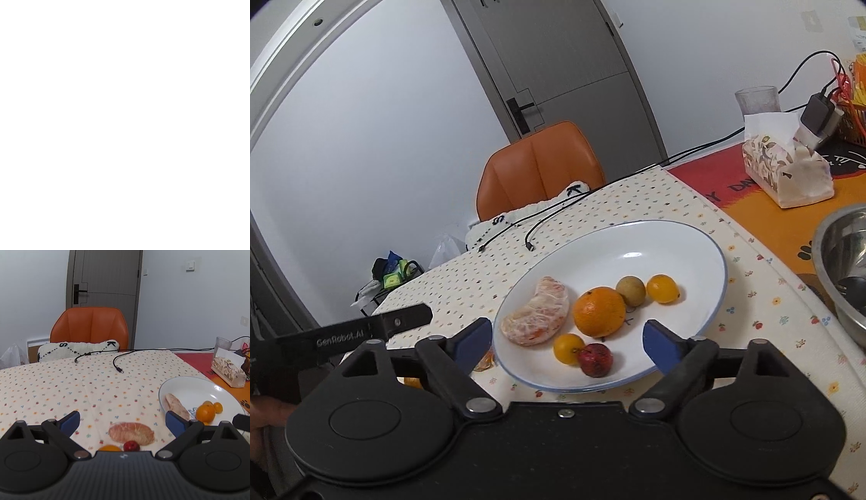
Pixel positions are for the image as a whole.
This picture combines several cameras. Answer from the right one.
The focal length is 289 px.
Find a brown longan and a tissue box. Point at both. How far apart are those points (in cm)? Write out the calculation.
Brown longan: pixel (630, 290), depth ≈ 23.5 cm
Tissue box: pixel (785, 169), depth ≈ 24.2 cm
Offset across the image ≈ 22.8 cm
Depth offset = 24.2 - 23.5 = 0.7 cm
Straight-line distance = √(offset across the image² + depth offset²) = √(22.8² + 0.7²) = 22.8 cm
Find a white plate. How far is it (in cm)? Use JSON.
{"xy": [693, 246], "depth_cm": 23.9}
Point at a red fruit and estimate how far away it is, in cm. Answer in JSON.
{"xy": [595, 359], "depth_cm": 18.8}
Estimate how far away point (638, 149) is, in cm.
169.8
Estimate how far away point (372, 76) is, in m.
1.296
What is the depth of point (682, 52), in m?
0.902
